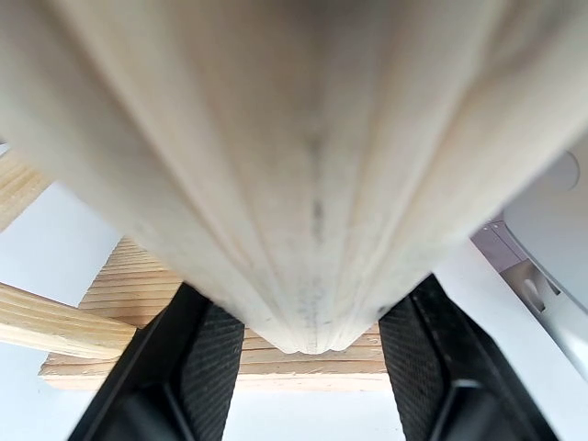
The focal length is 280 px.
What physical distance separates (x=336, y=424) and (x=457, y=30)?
178 mm

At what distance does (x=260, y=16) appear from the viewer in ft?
0.092

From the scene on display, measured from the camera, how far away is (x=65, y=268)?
26.4 centimetres

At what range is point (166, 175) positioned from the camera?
4.0cm

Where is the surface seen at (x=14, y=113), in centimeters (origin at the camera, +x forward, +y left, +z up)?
(3.6, 3.8, 1.6)

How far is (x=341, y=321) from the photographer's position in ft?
0.239

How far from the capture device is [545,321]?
0.182 m

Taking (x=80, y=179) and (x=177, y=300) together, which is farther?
(x=177, y=300)

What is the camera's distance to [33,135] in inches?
1.47

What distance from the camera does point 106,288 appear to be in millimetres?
199

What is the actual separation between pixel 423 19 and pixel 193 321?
2.43 inches

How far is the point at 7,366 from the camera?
0.201 metres

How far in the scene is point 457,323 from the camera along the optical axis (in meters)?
0.059

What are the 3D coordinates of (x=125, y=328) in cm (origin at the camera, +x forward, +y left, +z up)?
(17.1, 10.9, -5.5)

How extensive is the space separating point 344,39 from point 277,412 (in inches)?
7.13

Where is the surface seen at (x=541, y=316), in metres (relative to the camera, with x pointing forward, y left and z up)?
(0.185, -0.158, -0.052)

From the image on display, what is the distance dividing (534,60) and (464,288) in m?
0.202

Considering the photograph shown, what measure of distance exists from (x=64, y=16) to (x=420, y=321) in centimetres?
7.2

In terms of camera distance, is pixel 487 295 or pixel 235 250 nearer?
pixel 235 250

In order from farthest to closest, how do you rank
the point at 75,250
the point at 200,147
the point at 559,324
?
the point at 75,250 > the point at 559,324 > the point at 200,147

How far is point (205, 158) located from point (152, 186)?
0.011 m

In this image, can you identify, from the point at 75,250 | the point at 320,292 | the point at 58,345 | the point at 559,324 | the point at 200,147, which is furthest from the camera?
the point at 75,250
